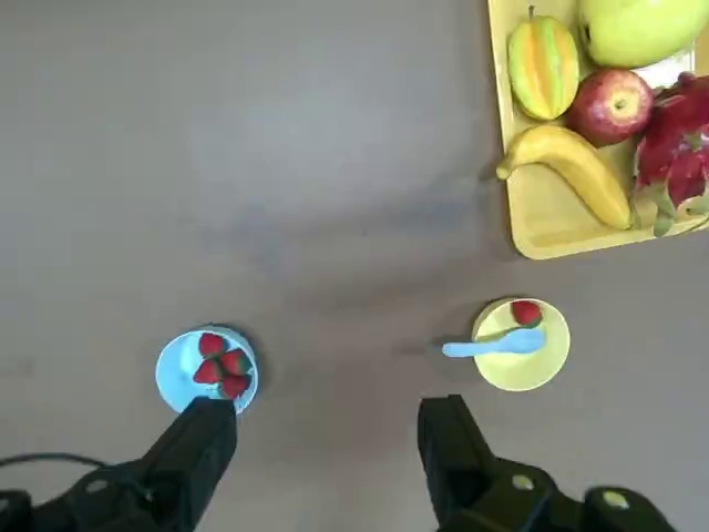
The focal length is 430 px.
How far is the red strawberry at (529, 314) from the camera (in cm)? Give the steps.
Real size ≈ 3.3 cm
Edges: (513, 314), (541, 314)
Size in the image = 541 − 513 = 28 px
Depth = focal length × real size ÷ size in the image = 430 × 3.3 ÷ 28 = 50.7 cm
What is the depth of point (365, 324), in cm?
55.4
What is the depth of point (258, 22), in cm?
47.2
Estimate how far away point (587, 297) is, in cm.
55.8
